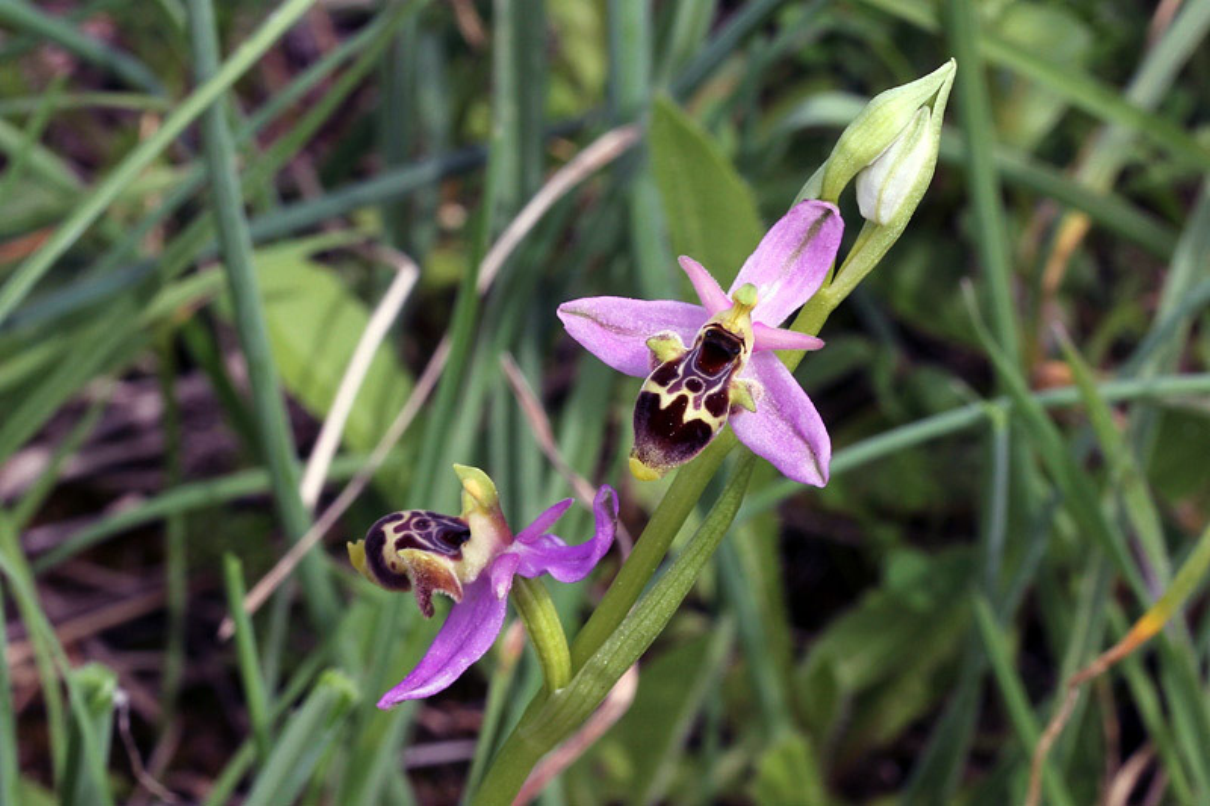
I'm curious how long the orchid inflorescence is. Approximately 6.5 cm.
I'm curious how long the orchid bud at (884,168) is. Approximately 2.1 cm.
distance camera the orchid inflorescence Around 13.8 cm.
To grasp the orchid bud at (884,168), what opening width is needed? The orchid bud at (884,168): about 0.8 cm.
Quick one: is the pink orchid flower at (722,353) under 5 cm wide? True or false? true
